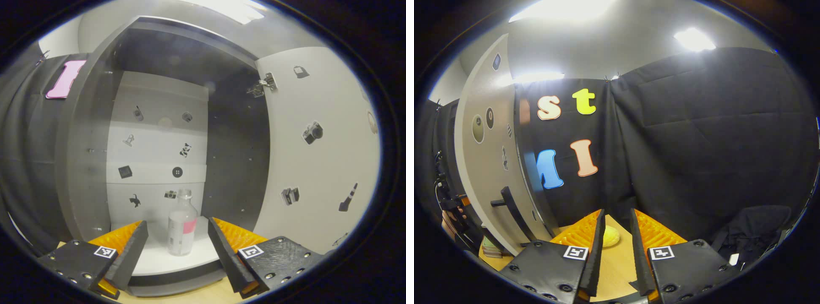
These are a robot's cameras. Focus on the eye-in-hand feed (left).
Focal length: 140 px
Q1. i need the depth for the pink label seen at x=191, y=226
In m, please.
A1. 0.242

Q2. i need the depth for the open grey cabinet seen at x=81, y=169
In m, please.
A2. 0.116

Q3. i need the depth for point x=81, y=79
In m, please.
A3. 0.076

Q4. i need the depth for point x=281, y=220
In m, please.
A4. 0.235

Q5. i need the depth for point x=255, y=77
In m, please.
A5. 0.326

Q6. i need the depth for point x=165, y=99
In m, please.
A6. 0.457

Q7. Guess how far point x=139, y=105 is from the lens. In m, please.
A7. 0.398

